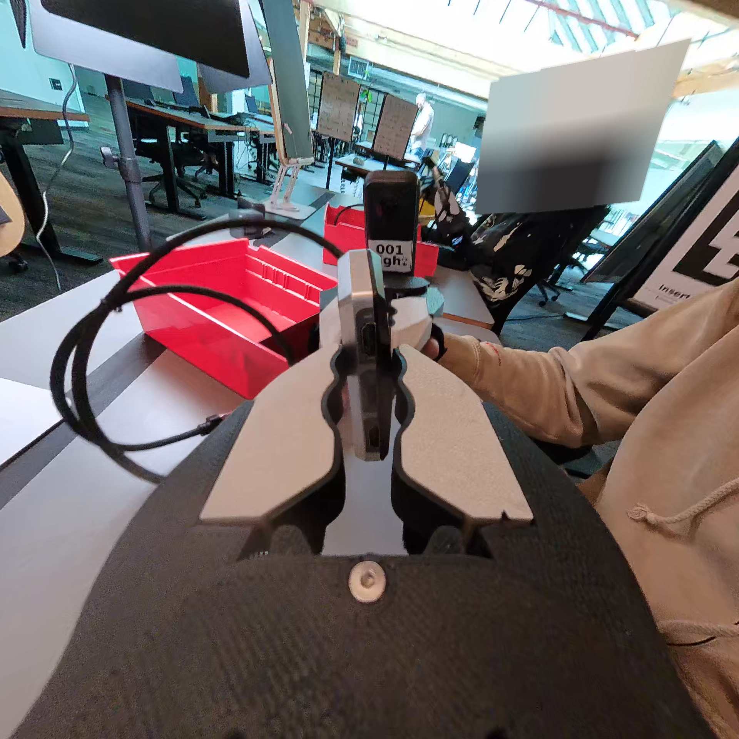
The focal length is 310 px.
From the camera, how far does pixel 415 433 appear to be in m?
0.083

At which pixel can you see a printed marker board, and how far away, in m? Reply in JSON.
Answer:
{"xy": [711, 256], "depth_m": 0.537}

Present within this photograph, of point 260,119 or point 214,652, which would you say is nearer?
point 214,652

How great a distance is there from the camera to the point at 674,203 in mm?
676

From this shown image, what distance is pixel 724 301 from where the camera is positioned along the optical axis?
0.310 meters

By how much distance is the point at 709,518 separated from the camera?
274 mm

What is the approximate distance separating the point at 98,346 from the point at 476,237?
1.127m

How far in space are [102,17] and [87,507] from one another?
1.425 ft

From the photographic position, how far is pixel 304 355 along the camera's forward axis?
0.458 meters

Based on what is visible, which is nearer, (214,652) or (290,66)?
(214,652)

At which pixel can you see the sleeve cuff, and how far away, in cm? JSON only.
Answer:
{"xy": [495, 351], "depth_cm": 39.2}

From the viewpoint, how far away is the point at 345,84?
2.010m

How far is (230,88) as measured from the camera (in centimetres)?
46.0

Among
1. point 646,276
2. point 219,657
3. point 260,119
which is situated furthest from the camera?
point 260,119

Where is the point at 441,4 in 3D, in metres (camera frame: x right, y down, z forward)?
(1.039, -5.251, 4.464)

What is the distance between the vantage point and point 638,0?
383.7 cm

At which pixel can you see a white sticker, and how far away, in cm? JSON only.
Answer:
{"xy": [390, 256], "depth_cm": 27.9}

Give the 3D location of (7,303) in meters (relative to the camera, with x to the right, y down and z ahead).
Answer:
(-1.688, -0.309, 1.444)

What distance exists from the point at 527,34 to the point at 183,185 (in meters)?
5.474

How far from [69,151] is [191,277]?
16.697 feet
